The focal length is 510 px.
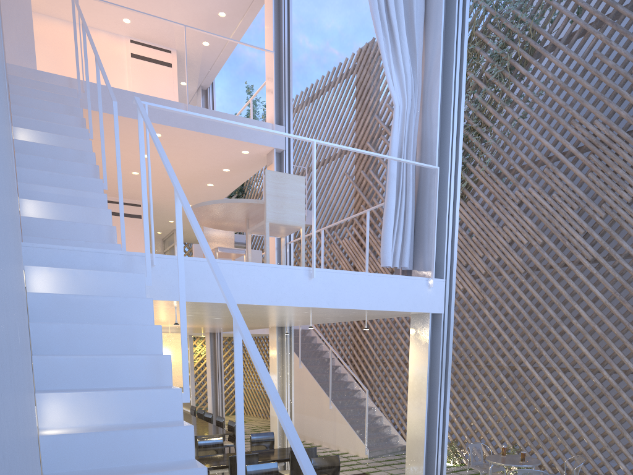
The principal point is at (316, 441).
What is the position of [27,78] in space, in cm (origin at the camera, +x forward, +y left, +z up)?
(298, 169, 213)

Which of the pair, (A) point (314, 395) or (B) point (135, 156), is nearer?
(B) point (135, 156)

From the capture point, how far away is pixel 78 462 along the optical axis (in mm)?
1235

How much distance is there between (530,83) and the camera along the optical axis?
5255 millimetres

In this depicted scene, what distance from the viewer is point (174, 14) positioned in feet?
13.6

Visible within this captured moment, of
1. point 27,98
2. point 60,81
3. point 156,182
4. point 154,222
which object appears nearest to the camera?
point 27,98

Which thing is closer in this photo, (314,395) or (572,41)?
(572,41)

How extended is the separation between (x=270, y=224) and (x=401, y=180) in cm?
71

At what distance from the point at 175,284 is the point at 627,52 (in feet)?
11.3

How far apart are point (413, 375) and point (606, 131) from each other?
7.78 feet

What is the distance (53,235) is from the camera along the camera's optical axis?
6.97 feet

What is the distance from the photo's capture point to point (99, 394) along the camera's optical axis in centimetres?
134

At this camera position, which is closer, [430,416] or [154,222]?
[430,416]

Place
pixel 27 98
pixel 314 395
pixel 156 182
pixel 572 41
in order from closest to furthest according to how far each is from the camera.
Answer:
pixel 27 98, pixel 572 41, pixel 156 182, pixel 314 395

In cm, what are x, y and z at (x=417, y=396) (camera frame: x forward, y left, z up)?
(265, -53, 24)

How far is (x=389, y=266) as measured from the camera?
2.48 metres

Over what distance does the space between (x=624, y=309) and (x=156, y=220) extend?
16.9 feet

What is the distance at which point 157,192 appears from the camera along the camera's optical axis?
4.98 metres

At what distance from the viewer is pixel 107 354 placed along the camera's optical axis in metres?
1.54

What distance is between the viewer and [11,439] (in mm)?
240

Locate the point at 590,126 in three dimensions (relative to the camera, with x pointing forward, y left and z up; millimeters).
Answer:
(3494, -1879, 2167)

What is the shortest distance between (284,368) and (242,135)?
1.74 meters

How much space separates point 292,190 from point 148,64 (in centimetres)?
354
